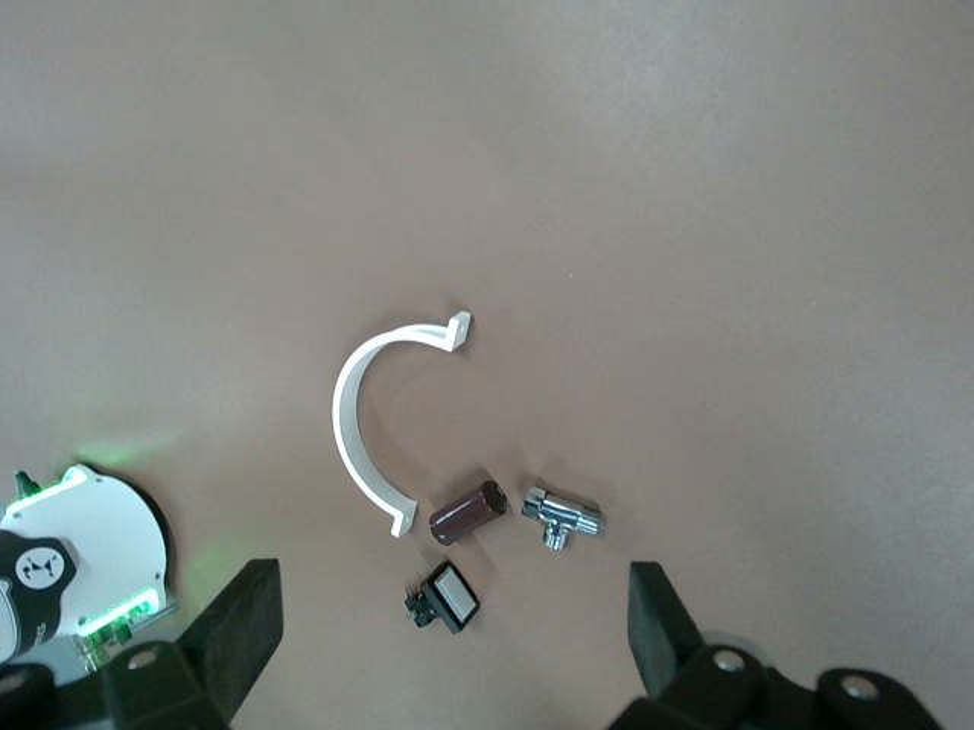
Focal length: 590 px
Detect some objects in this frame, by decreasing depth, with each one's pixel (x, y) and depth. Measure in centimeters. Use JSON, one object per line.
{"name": "white curved plastic hook", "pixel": [352, 450], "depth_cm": 50.4}
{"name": "dark brown cylinder", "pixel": [487, 502], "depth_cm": 45.4}
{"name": "silver metal tee fitting", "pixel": [562, 516], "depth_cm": 44.1}

